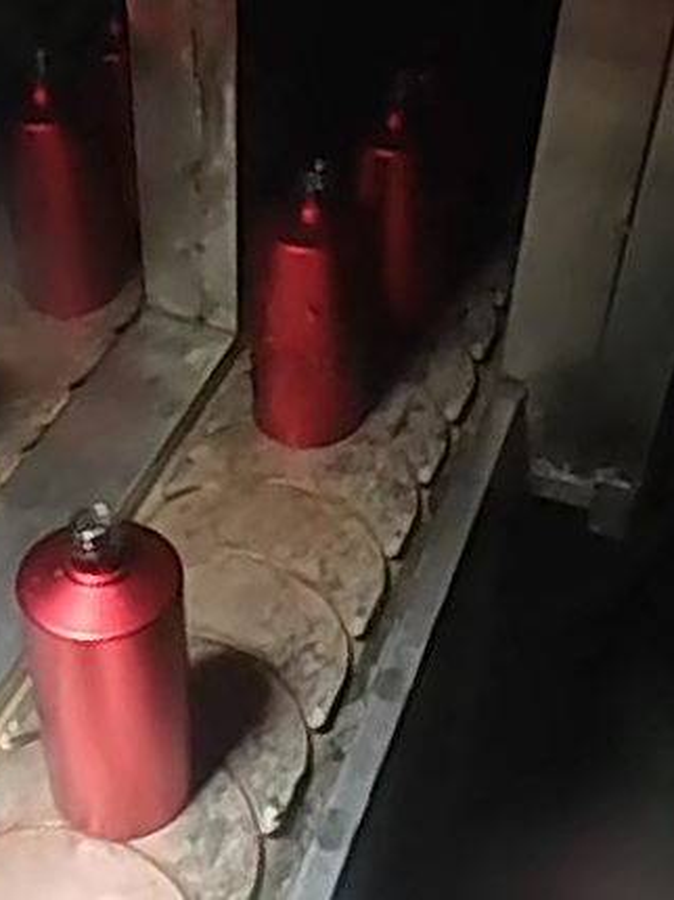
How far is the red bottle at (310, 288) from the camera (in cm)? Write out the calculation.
Endpoints: (310, 162), (319, 448)
Real size: about 20.1 cm
Apparent size = sqrt((319 - 310)^2 + (448 - 162)^2) = 286 px
Focal length: about 1340 px
Distance = focal length * real size / apparent size = 1340 * 20.1 / 286 = 94.2 cm
